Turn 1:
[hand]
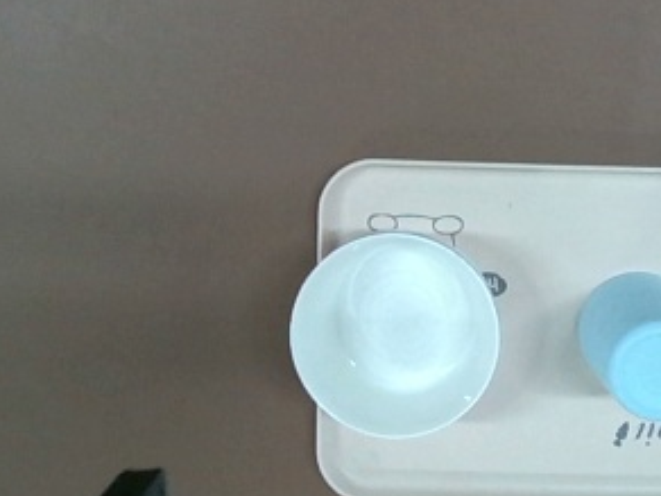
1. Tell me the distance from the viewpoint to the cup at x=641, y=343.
around 458 mm
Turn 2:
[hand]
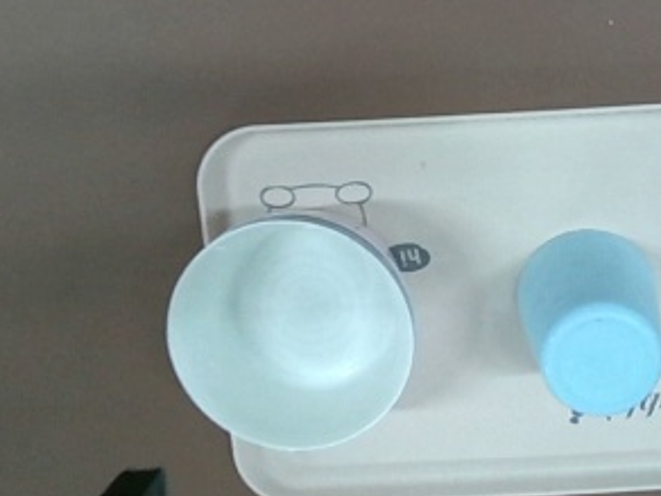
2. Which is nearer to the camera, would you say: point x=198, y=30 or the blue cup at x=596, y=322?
the blue cup at x=596, y=322
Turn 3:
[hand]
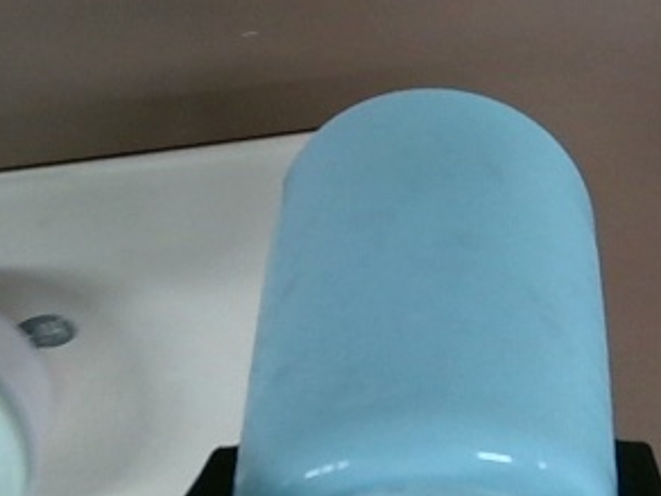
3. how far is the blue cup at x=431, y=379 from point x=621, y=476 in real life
around 42 mm
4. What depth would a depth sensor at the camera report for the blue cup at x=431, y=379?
around 125 mm
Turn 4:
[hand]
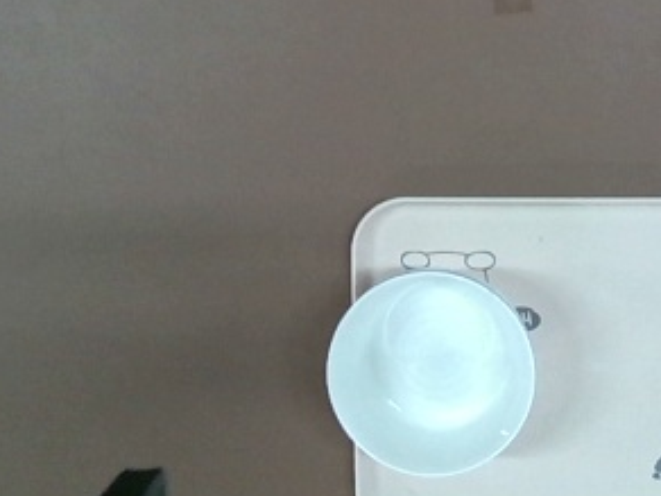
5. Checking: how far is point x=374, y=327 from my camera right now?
around 543 mm
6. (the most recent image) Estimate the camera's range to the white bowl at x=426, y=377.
around 551 mm
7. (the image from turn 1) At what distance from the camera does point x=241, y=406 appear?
around 596 mm
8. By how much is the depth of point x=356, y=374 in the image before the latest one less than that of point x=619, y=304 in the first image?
369 mm
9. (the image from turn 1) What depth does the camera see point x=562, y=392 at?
around 557 mm
